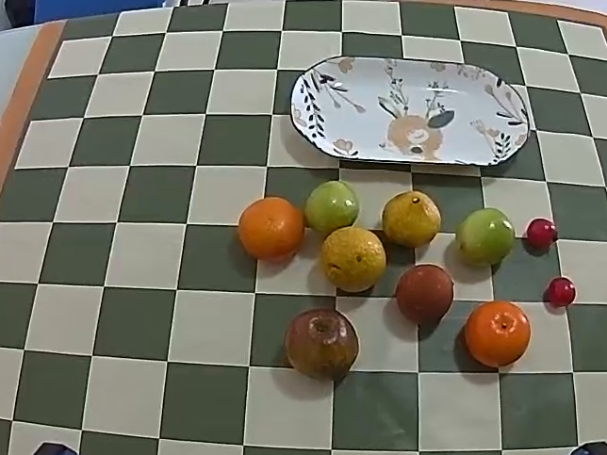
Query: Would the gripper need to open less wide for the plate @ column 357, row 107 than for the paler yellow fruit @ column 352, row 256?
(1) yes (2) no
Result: (2) no
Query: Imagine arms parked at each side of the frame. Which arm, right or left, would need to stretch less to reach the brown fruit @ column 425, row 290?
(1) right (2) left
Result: (1) right
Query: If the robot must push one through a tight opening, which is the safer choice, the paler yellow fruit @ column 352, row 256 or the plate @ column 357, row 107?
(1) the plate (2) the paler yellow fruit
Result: (2) the paler yellow fruit
